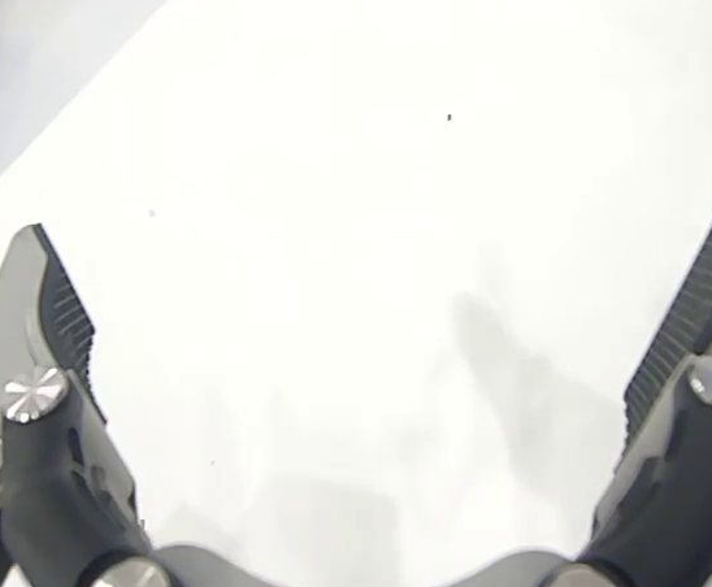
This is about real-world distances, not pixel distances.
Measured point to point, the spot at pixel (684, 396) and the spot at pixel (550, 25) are 9.6 inches apart.
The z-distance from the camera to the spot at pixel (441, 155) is 11.9 inches.
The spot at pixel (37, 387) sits 3.4 inches from the camera.
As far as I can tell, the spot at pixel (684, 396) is 3.0 inches from the camera.
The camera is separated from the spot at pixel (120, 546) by 2.7 inches.
